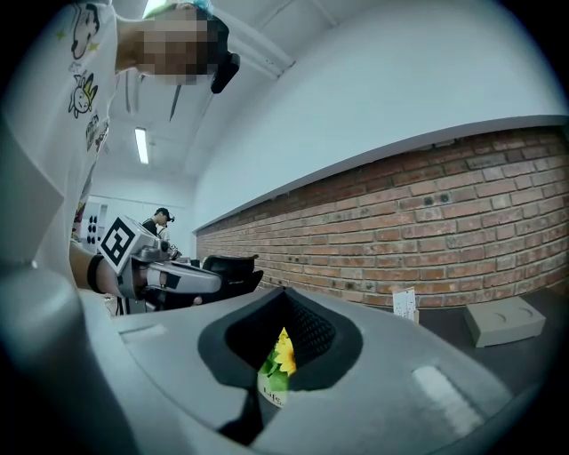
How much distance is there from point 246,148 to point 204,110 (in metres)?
1.421

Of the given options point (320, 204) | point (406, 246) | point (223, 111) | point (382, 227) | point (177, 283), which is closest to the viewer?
point (177, 283)

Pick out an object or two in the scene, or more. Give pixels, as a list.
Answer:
- flower (279, 356)

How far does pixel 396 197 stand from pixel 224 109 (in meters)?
2.487

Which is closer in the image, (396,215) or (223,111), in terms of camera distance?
(396,215)

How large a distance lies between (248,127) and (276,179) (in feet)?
3.106

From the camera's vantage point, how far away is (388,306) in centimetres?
44.9

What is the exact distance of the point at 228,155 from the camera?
161.0 cm

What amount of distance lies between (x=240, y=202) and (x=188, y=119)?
2.057 meters

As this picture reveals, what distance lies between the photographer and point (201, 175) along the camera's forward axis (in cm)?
298.2

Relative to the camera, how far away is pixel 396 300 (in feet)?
1.051

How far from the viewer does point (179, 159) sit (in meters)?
2.583

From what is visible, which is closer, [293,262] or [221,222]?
[293,262]

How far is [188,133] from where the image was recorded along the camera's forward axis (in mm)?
1941

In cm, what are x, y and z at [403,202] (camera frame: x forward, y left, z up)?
(45.7, -49.9, 9.3)

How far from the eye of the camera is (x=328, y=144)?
23.10 inches

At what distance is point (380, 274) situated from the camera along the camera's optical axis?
497mm

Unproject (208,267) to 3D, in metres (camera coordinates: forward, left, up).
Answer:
(0.657, 0.414, -0.233)
